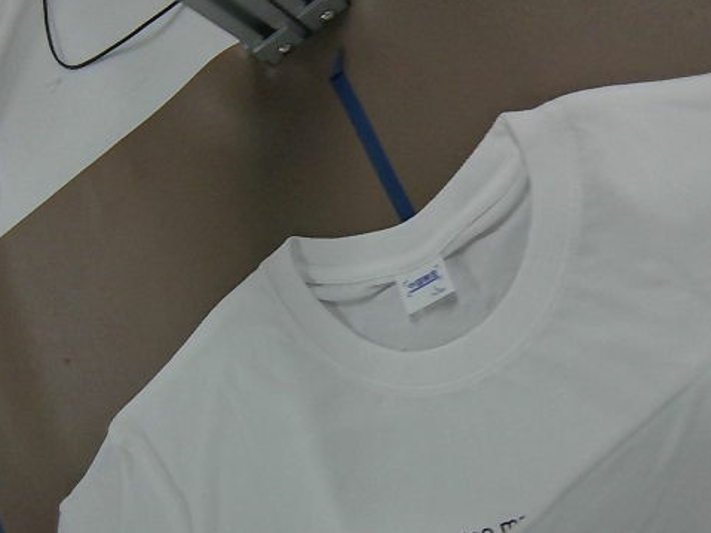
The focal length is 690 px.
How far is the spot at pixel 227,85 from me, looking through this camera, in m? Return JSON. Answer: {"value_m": 0.450}
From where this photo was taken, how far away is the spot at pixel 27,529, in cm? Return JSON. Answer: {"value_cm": 50.1}
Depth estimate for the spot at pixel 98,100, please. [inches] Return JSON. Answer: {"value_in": 25.4}
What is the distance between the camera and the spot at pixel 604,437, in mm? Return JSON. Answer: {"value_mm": 335}
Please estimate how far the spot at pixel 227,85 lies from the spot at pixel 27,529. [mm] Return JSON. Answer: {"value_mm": 353}
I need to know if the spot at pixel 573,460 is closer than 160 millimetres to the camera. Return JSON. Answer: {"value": false}
